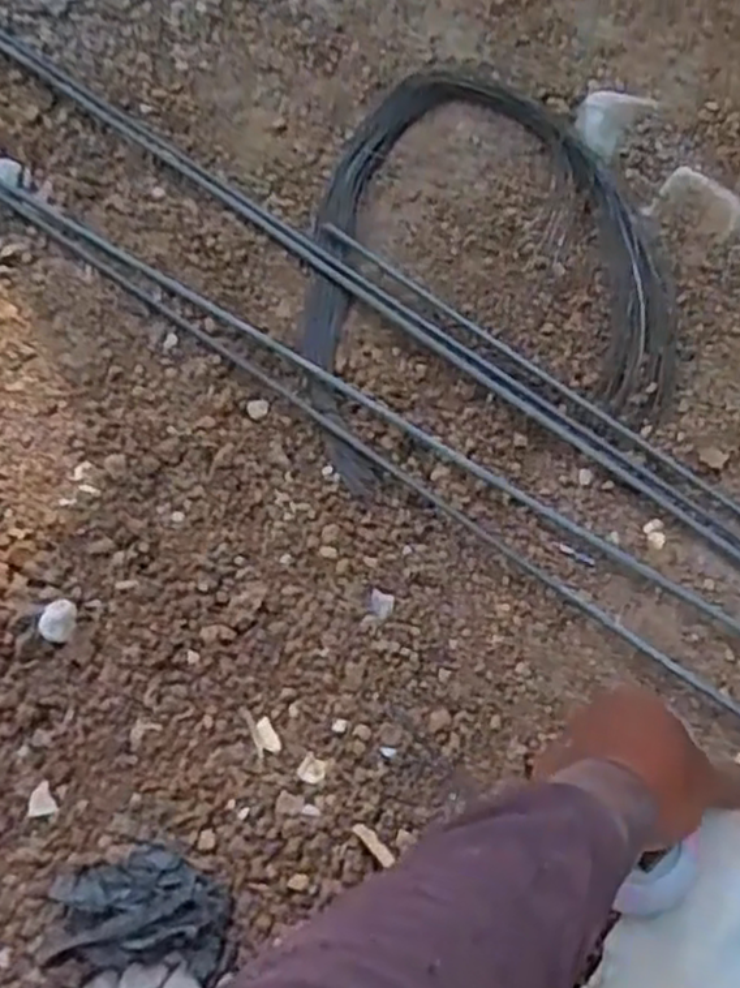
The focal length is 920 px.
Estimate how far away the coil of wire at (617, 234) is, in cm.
74.6
